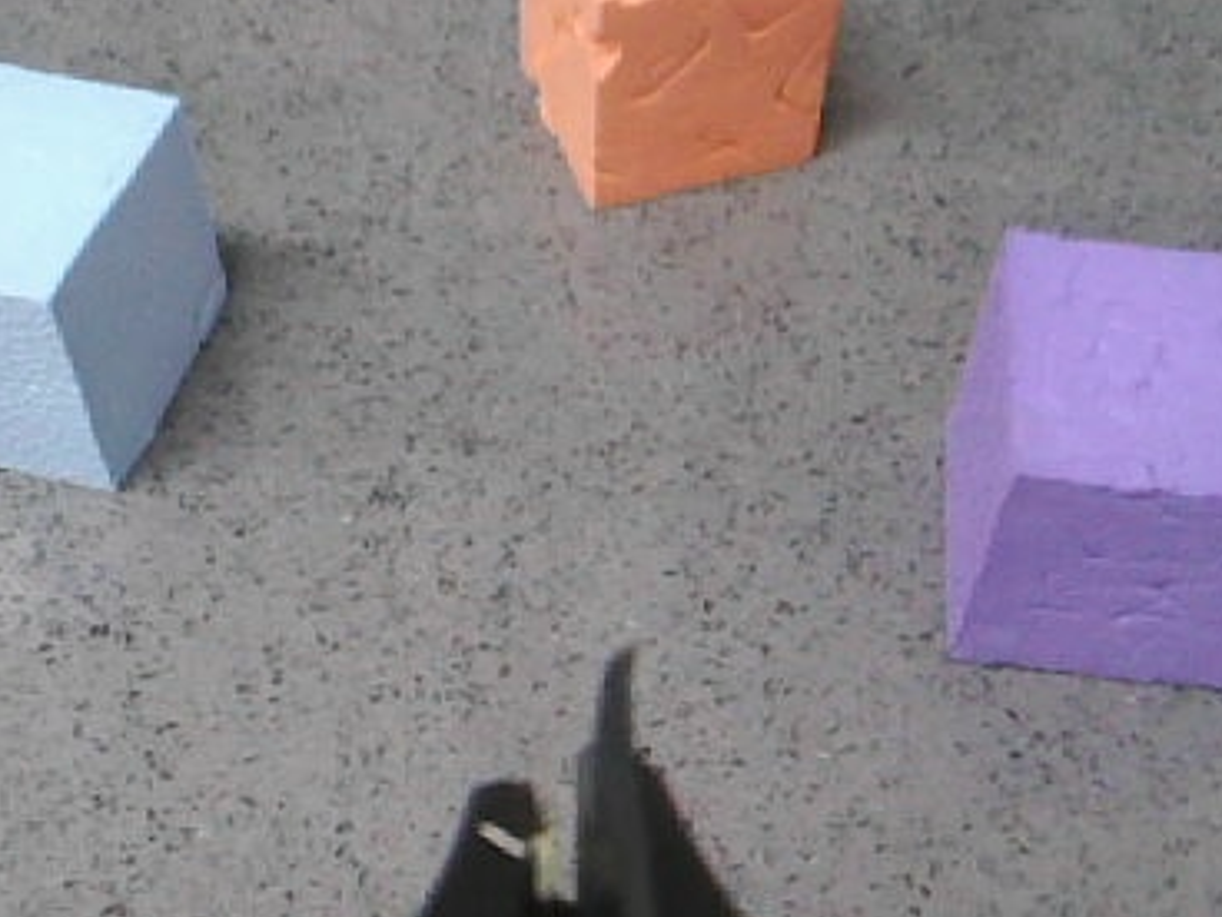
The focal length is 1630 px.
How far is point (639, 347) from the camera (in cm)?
37.2
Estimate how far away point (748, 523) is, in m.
0.340
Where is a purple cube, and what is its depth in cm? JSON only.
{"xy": [1160, 490], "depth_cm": 27.0}
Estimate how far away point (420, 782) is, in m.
0.304
